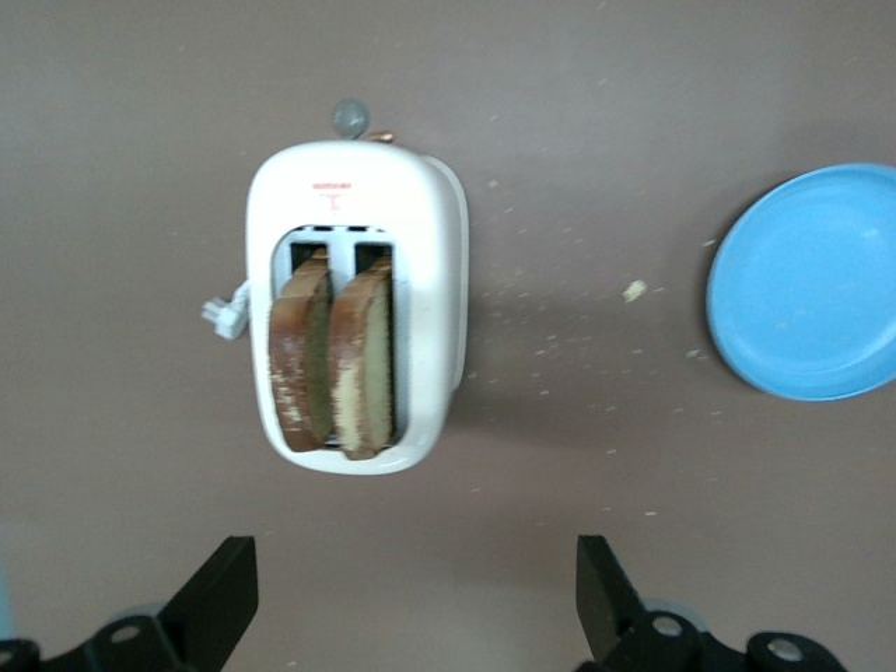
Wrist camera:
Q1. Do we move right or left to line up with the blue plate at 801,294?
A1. I'm going with right.

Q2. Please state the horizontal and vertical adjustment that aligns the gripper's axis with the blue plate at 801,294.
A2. Go 31.3cm to the right and 7.6cm up.

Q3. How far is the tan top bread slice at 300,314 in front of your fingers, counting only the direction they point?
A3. 13.6cm or so.

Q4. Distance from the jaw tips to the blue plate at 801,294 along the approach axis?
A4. It's 31.2cm.

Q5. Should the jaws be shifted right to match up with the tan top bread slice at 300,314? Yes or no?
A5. no

